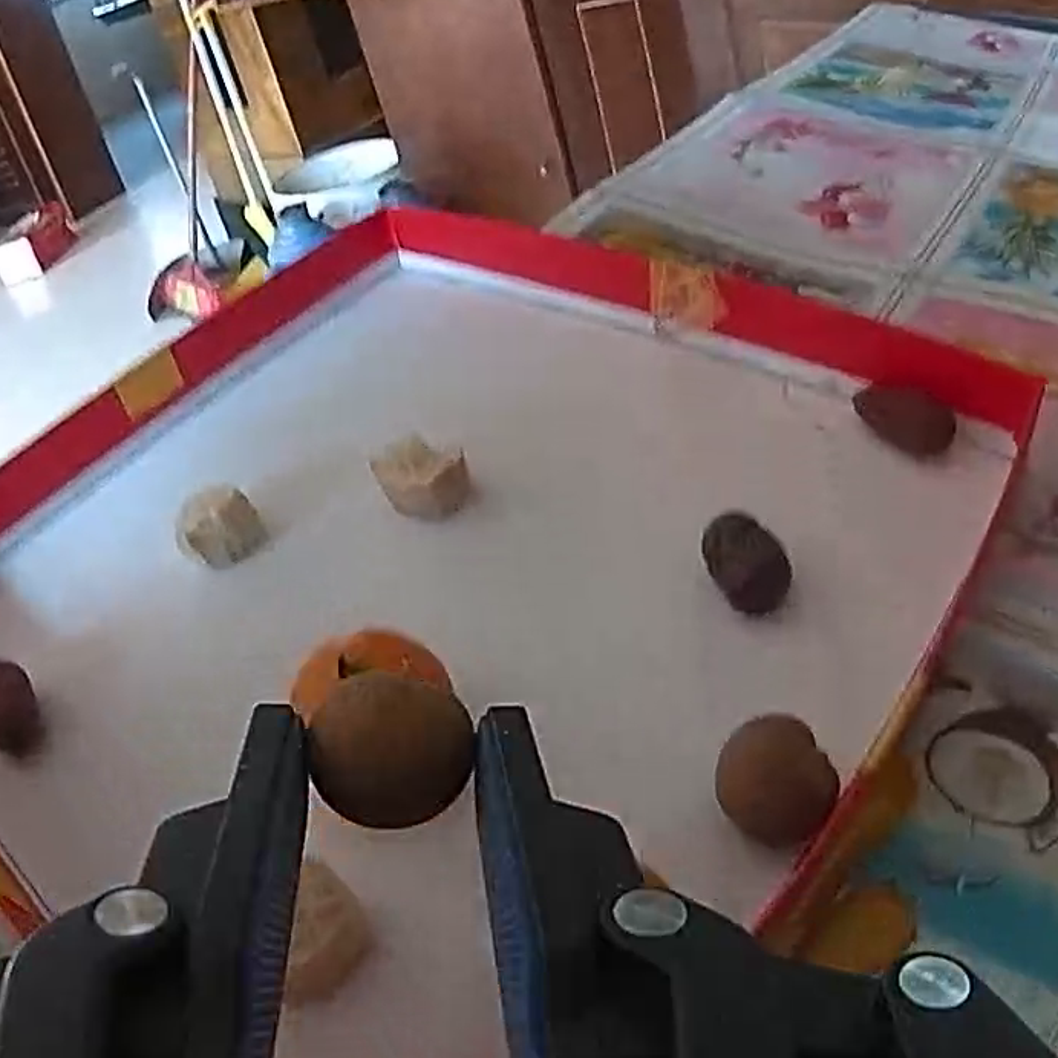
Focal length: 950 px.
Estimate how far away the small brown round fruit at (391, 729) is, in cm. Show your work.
Physical size: about 2.0 cm
Edges: (391, 672), (391, 829)
Size in the image = 829 - 672 = 157 px
Distance from the camera = focal length * physical size / size in the image = 950 * 2.0 / 157 = 12.1 cm
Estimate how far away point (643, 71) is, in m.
1.401
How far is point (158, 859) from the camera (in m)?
0.089
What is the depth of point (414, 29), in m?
1.533
